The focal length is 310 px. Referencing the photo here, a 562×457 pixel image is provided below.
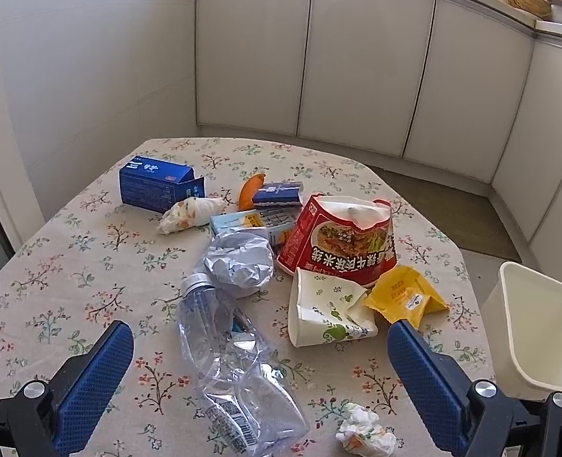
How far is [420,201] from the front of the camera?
3.346 ft

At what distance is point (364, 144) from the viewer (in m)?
1.096

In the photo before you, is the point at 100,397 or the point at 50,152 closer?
the point at 100,397

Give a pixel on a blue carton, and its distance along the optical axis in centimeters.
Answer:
[155,182], 39.7 centimeters

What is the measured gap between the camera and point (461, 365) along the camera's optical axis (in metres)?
0.272

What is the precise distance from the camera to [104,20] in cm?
51.2

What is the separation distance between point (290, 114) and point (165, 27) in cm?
53.5

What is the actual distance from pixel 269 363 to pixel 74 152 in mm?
609

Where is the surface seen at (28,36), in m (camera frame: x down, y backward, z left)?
(-0.348, -0.337, 0.436)

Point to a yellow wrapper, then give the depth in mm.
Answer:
(407,297), 318 mm

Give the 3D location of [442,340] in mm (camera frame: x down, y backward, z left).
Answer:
(121, -296, -179)

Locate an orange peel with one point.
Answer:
(249, 190)

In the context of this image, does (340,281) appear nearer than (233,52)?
Yes

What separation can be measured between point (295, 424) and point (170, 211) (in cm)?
30.4

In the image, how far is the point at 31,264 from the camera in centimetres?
31.5

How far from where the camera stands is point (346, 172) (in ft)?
1.813

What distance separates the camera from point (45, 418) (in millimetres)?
50

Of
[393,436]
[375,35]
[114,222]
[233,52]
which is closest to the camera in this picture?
[393,436]

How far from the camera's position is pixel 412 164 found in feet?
3.646

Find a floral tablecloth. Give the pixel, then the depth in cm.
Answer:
(49, 312), 27.0 cm

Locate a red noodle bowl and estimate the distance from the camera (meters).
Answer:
[338, 241], 0.308 meters

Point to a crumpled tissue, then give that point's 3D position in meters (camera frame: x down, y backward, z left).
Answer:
[366,432], at (0.156, -0.200, -0.069)

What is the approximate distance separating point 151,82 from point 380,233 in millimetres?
802
